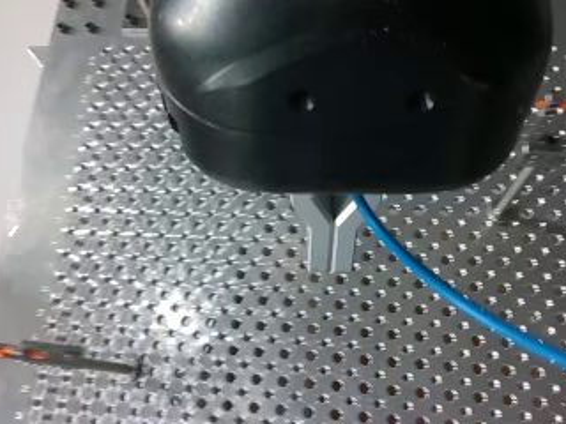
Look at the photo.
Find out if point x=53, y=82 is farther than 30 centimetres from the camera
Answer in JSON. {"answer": true}
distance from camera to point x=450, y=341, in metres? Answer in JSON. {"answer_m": 0.398}
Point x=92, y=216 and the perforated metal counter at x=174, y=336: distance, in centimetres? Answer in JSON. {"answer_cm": 12.9}
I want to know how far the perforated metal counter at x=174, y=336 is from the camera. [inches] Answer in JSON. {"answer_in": 16.5}
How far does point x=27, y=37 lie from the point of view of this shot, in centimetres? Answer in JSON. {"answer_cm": 56.7}
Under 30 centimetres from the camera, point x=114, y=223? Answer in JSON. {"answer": false}
